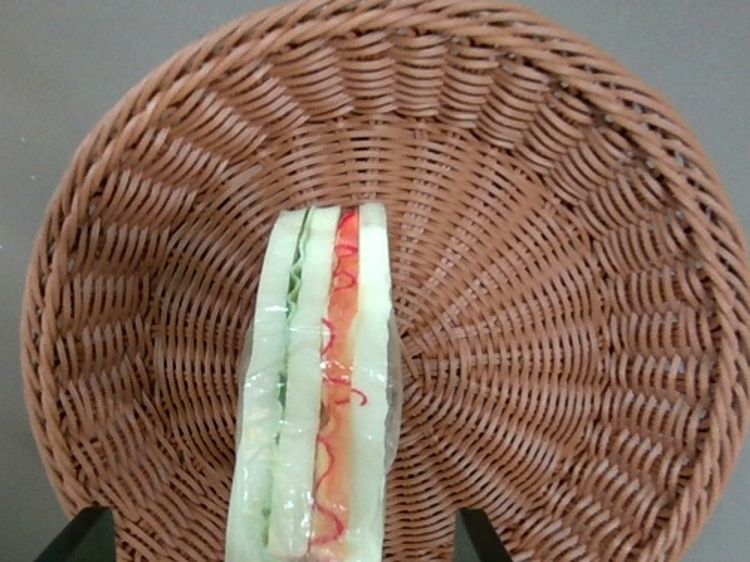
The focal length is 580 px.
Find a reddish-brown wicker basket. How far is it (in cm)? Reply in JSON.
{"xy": [552, 266], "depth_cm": 25.7}
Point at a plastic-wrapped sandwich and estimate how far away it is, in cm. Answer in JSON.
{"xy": [310, 431], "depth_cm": 19.0}
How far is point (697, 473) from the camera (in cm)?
22.8
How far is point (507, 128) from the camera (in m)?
0.238
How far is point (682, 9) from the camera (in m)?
0.247
